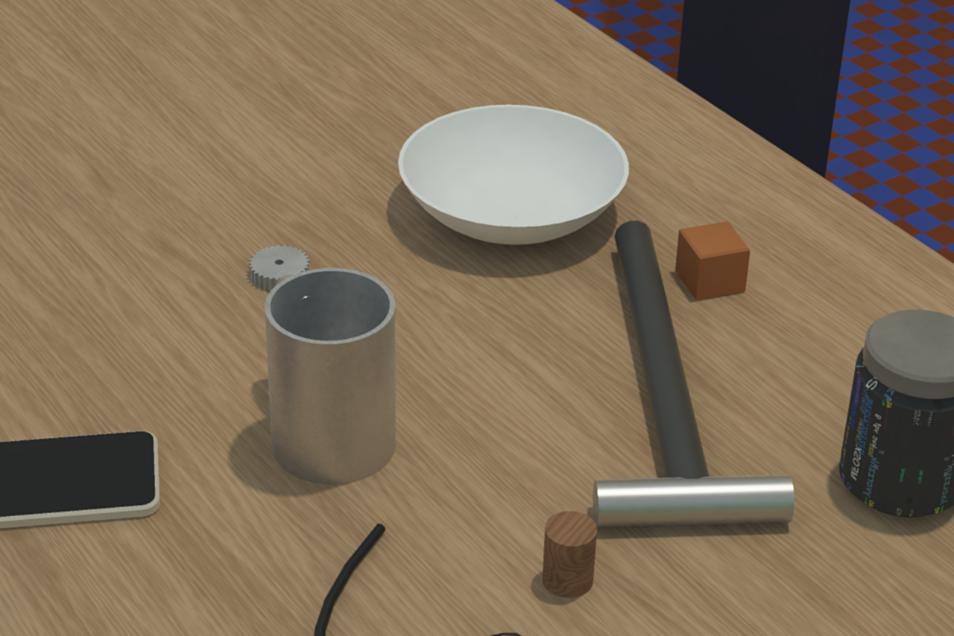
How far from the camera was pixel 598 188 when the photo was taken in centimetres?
139.8

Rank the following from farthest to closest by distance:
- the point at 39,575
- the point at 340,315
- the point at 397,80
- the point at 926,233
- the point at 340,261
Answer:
the point at 926,233, the point at 397,80, the point at 340,261, the point at 340,315, the point at 39,575

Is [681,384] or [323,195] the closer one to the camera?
[681,384]

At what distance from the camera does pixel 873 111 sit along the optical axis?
3.248 metres

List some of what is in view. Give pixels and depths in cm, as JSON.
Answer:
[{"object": "jar", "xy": [902, 415], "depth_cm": 110.9}, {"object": "hammer", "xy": [675, 424], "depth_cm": 117.9}]

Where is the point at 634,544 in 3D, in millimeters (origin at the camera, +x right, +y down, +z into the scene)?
(88, 127, 1132)

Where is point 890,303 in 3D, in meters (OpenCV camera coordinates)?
(0.270, -0.010, 1.325)

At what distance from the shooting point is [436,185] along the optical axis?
1406 mm

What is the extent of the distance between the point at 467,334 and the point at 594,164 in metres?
0.194

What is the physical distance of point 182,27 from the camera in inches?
63.43

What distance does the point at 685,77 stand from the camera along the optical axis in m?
2.818

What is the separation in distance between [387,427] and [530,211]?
28.1 centimetres

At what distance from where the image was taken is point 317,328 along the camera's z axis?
46.77 inches

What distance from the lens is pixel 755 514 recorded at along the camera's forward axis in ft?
3.721

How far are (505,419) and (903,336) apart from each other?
24.5 cm

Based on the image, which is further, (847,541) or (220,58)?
(220,58)

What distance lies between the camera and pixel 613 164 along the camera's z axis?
1.398 meters

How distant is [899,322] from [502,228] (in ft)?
0.962
